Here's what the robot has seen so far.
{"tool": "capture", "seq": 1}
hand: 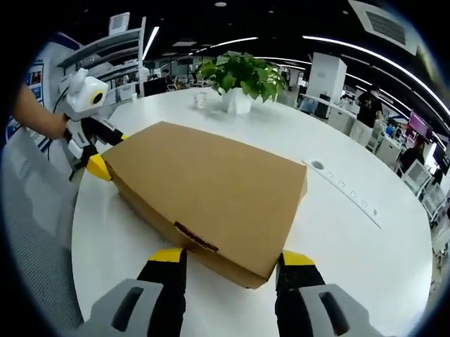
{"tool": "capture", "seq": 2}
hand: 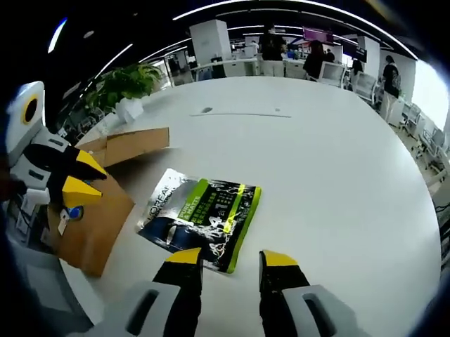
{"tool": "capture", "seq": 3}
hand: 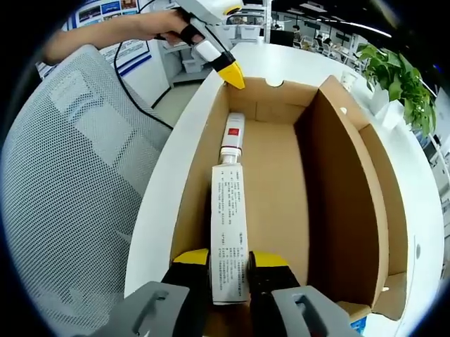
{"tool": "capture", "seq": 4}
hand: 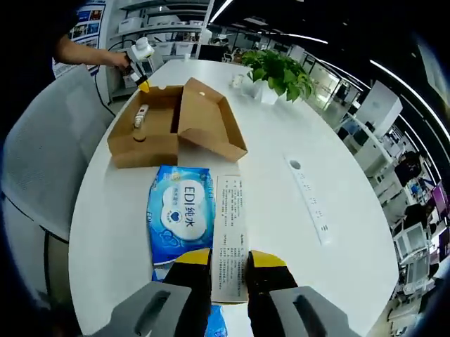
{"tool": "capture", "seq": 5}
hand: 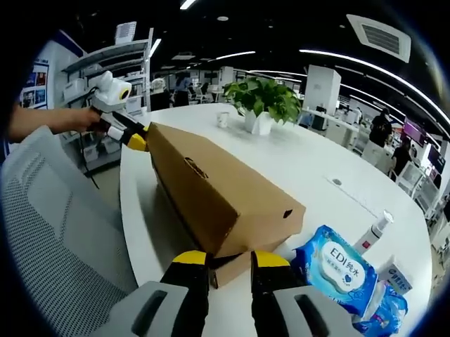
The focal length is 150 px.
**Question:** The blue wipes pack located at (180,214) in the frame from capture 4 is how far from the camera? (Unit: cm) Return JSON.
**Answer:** {"answer_cm": 22.3}

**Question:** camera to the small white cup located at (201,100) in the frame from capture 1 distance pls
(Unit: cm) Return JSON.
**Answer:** {"answer_cm": 65.5}

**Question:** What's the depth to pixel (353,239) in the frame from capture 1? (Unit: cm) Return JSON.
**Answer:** {"answer_cm": 19.1}

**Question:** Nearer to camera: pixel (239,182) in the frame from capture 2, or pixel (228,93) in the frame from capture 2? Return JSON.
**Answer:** {"answer": "pixel (239,182) in the frame from capture 2"}

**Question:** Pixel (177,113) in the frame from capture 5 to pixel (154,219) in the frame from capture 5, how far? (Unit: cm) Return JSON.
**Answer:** {"answer_cm": 108.5}

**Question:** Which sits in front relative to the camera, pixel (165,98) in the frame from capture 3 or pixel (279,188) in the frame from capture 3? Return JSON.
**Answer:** {"answer": "pixel (279,188) in the frame from capture 3"}

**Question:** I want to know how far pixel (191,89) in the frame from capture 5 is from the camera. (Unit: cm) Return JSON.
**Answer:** {"answer_cm": 506.1}

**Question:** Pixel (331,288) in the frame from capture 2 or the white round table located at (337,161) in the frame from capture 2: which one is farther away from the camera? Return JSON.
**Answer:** {"answer": "white round table located at (337,161) in the frame from capture 2"}

